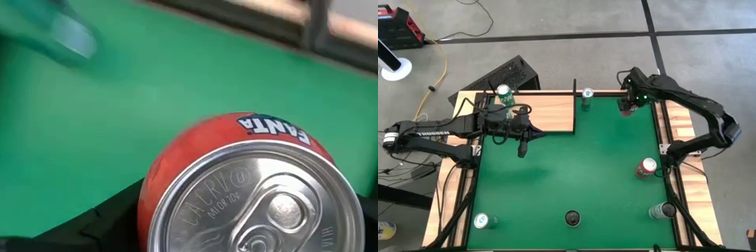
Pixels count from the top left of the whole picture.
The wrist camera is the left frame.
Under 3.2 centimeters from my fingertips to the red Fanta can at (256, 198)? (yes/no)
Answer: no
